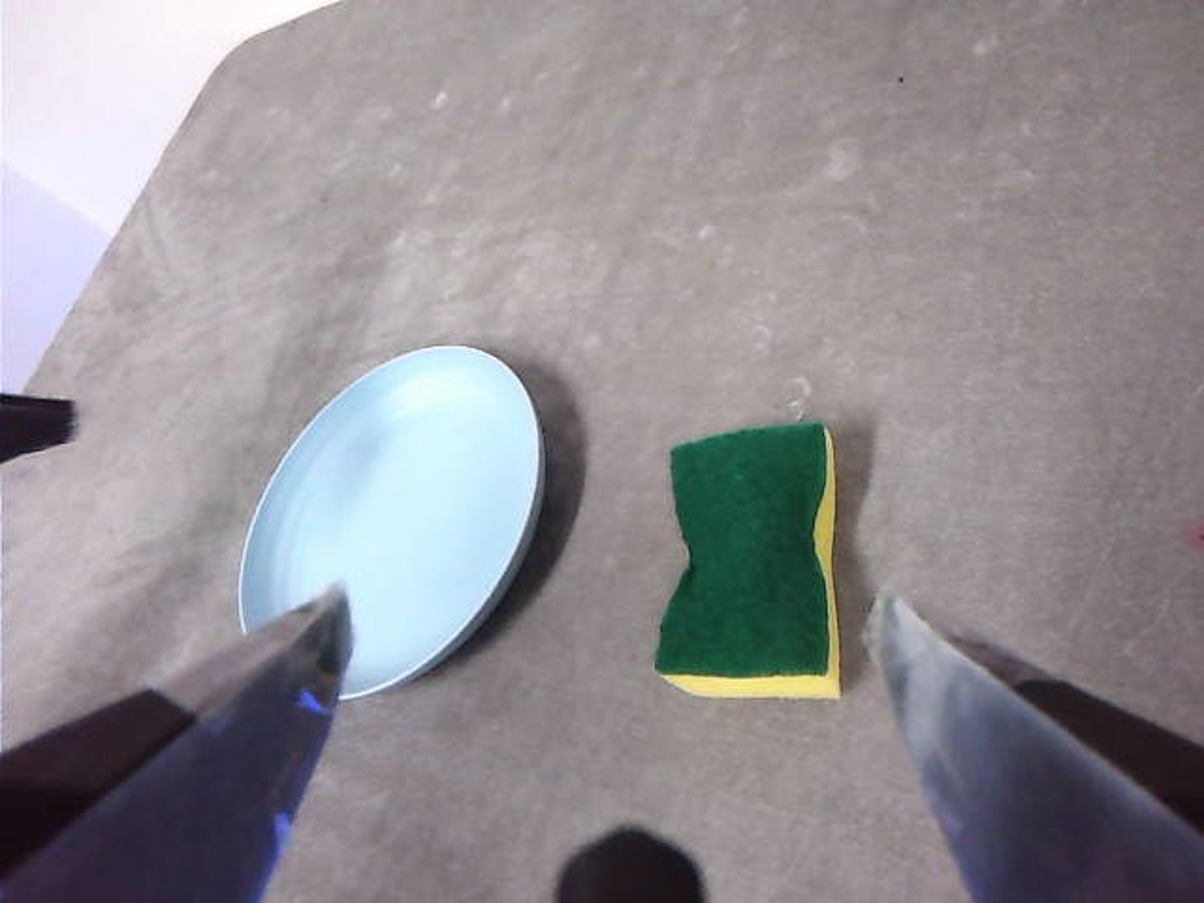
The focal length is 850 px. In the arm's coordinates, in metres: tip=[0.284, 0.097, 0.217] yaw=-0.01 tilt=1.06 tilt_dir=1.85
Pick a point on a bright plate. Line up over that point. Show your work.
Bright plate: at (403, 499)
Spot straight below the gripper: (888, 851)
Error right in the picture ≈ -0.231 m
Error up in the picture ≈ 0.196 m
Picture right, in the arm's axes = (cos(yaw), sin(yaw)) = (cos(-0.01), sin(-0.01)) = (1.000, -0.010)
Picture up, in the arm's axes = (-sin(yaw), cos(yaw)) = (0.010, 1.000)
Move = error right × picture right + error up × picture up = -0.231 × (1.000, -0.010) + 0.196 × (0.010, 1.000) = (-0.229, 0.198) m
New position = tip + move = (0.284, 0.097) + (-0.229, 0.198) = (0.055, 0.295) m
Length of the move = √((-0.229)² + 0.198²) = 0.303 m
Lined up to begin with (within 0.02 m)? 0.303 ≥ 0.02, so no
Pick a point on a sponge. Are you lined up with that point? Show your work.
Sponge: at (749, 616)
Spot straight below the gripper: (888, 851)
Error right in the picture ≈ -0.029 m
Error up in the picture ≈ 0.074 m
Picture right, in the arm's axes = (cos(yaw), sin(yaw)) = (cos(-0.01), sin(-0.01)) = (1.000, -0.010)
Picture up, in the arm's axes = (-sin(yaw), cos(yaw)) = (0.010, 1.000)
Move = error right × picture right + error up × picture up = -0.029 × (1.000, -0.010) + 0.074 × (0.010, 1.000) = (-0.028, 0.074) m
New position = tip + move = (0.284, 0.097) + (-0.028, 0.074) = (0.256, 0.171) m
Length of the move = √((-0.028)² + 0.074²) = 0.079 m
Lined up (within 0.02 m)? 0.079 ≥ 0.02, so no
